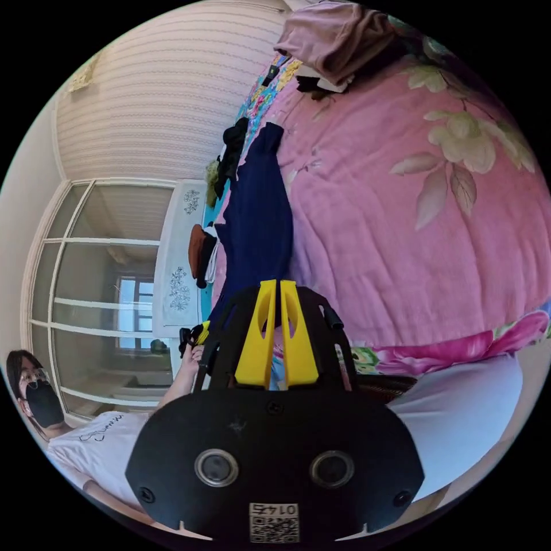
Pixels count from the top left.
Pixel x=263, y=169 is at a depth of 34.6 cm.
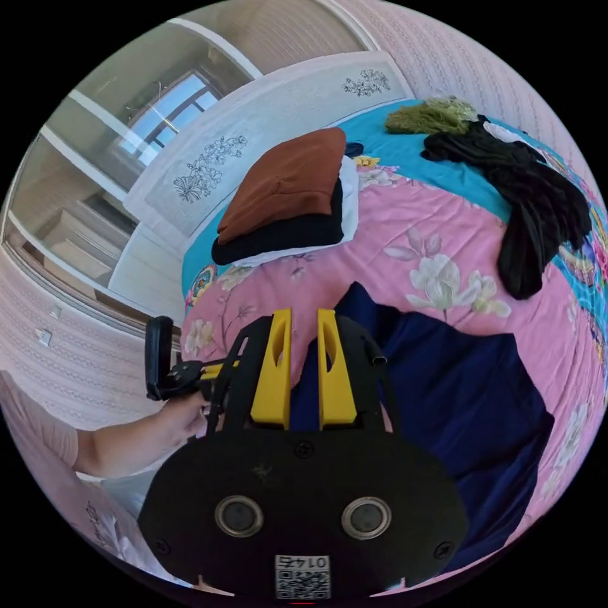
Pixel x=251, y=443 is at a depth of 4.5 cm.
